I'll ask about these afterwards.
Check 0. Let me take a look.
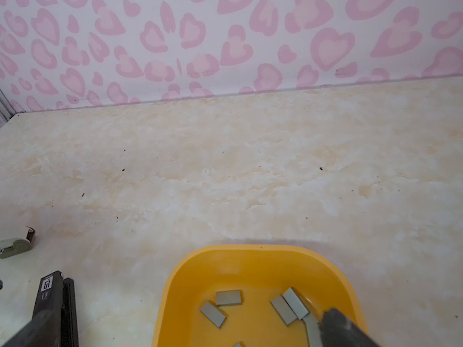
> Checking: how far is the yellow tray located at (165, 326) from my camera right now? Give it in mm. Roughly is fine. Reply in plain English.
238 mm from the camera.
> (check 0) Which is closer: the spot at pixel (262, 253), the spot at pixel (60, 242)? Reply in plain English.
The spot at pixel (262, 253) is nearer.
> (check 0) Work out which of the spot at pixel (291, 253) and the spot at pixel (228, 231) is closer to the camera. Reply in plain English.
The closer one is the spot at pixel (291, 253).
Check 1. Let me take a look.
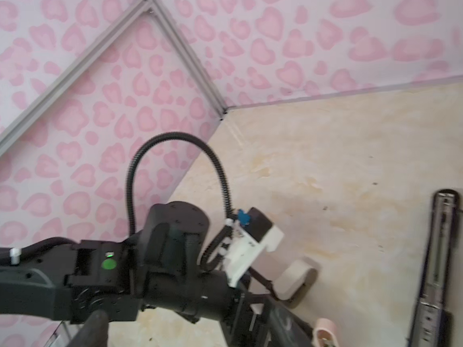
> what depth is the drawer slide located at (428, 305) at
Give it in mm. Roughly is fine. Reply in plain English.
Looks like 327 mm.
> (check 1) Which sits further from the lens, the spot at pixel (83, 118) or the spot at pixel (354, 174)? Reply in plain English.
The farther one is the spot at pixel (83, 118).
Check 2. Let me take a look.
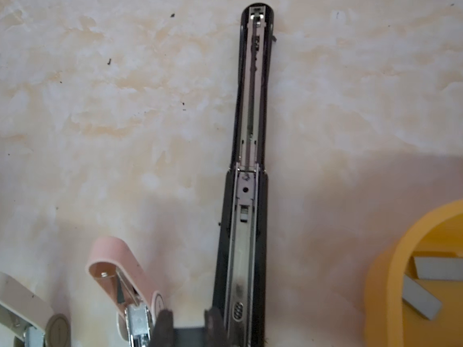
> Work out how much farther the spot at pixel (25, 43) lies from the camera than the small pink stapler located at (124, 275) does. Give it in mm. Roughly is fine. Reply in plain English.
Roughly 130 mm farther from the camera.
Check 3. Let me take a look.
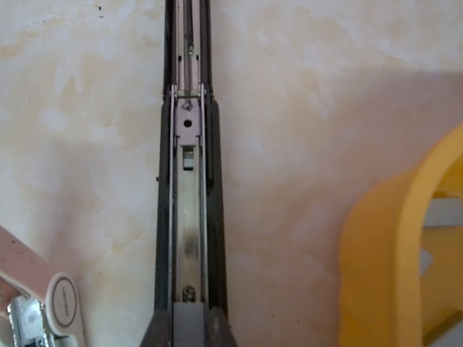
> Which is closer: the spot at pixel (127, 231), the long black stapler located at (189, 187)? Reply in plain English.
It looks like the long black stapler located at (189, 187) is nearer.
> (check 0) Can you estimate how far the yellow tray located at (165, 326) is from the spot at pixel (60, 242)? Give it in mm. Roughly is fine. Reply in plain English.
Estimated: 252 mm.
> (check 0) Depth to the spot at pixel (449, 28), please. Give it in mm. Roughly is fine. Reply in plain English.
It's 504 mm away.
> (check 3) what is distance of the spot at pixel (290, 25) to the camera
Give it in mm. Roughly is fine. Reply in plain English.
168 mm, roughly.
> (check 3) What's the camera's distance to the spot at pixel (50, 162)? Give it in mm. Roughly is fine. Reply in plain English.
Close to 140 mm.
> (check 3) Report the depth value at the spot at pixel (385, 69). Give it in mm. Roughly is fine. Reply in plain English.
Around 167 mm.
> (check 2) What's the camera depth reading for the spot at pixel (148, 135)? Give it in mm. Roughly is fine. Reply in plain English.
The spot at pixel (148, 135) sits about 238 mm away.
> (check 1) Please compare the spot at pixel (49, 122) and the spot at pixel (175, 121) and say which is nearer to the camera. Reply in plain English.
Pretty sure it's the spot at pixel (49, 122).
